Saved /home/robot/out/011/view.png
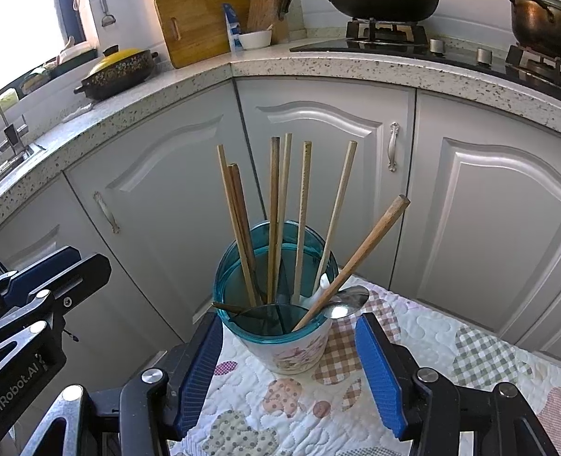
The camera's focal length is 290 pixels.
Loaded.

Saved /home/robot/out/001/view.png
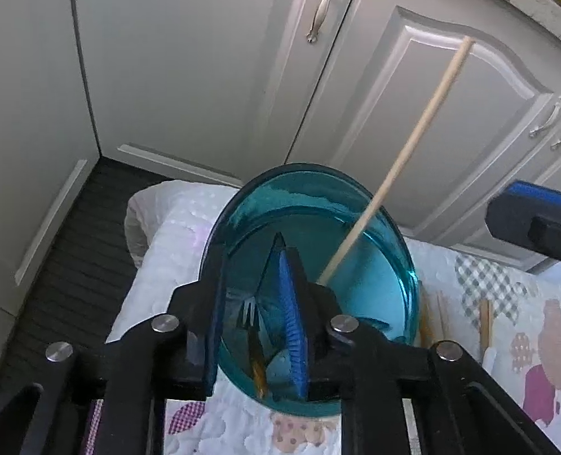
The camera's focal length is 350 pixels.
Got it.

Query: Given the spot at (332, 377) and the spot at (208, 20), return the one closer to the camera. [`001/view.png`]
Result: The spot at (332, 377).
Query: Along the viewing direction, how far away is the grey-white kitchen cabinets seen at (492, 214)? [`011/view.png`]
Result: 18.0 in.
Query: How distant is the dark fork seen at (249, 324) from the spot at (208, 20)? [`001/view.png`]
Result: 18.1 in.
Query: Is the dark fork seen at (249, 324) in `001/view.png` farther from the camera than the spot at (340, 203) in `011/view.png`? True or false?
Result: False.
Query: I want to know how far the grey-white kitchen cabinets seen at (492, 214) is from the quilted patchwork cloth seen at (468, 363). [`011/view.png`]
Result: 13.1 in.
